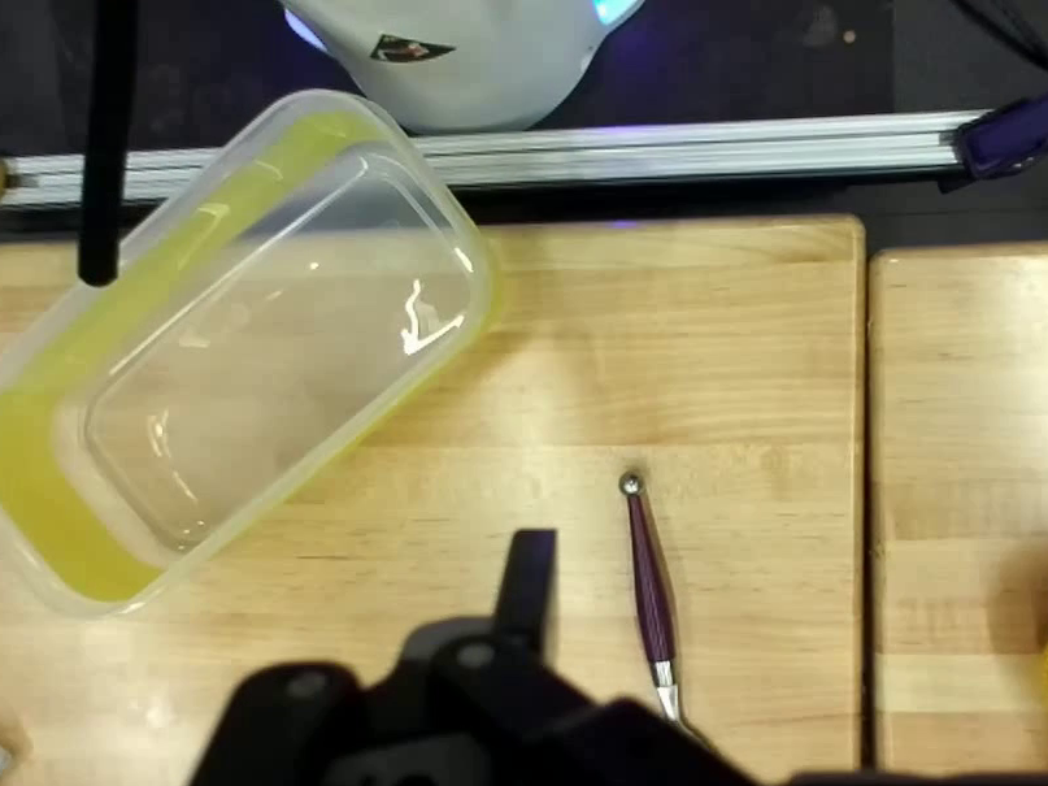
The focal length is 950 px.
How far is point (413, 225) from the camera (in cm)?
42.0
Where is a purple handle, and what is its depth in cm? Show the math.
Position in the image: (643, 547)
Edges: (638, 492), (659, 661)
Size in pixels = √((659 − 638)² + (661 − 492)²) = 170 px
Actual size ≈ 7.8 cm
Distance from the camera = focal length × actual size / size in pixels = 950 × 7.8 / 170 = 43.6 cm
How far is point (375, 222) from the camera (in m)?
0.421
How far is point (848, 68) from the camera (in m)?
0.474
